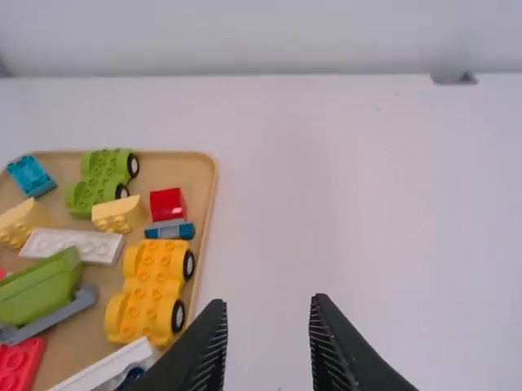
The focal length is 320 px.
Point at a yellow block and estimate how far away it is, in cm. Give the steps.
Location: (114, 216)
Endpoints: (115, 199), (124, 233)
Size in the image = √((124 - 115)² + (233 - 199)²) = 35 px
Physical size ≈ 3.7 cm
Depth = focal length · physical size / size in the image = 320 · 3.7 / 35 = 33.8 cm
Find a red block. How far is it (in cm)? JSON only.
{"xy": [166, 203], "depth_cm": 33.3}
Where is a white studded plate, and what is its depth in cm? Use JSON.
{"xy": [95, 246], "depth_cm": 31.6}
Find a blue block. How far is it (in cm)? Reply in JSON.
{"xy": [30, 174], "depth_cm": 37.3}
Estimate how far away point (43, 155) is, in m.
0.413
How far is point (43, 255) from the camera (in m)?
0.311
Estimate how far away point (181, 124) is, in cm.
45.1
